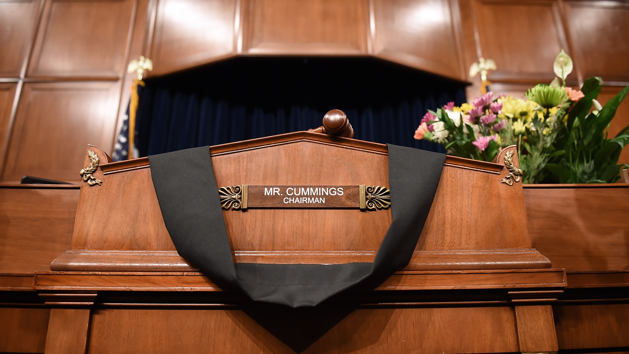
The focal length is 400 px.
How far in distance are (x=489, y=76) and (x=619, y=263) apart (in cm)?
219

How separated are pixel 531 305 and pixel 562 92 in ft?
2.98

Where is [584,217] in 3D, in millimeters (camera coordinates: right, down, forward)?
(828, 126, 1219)

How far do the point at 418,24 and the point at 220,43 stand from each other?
1.54m

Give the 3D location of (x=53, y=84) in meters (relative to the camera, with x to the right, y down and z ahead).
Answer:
(-1.98, -0.70, 3.01)

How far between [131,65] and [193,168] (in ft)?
7.49

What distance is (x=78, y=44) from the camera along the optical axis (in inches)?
122

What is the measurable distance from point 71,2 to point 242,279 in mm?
3376

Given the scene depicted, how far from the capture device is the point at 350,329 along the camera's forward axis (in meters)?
0.91

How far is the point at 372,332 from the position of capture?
2.98 ft

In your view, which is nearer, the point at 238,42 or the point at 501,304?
the point at 501,304

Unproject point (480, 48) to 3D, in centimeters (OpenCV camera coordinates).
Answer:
(131, -102, 314)

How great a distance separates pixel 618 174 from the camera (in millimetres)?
1518

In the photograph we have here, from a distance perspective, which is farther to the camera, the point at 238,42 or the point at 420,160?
the point at 238,42

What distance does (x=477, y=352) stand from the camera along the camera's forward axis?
90cm

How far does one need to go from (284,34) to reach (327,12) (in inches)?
15.0

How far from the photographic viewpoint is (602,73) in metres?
3.16

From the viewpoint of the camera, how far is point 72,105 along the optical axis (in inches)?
117

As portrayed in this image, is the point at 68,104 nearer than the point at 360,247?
No

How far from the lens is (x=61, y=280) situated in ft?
2.98

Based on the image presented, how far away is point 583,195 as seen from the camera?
1.23m
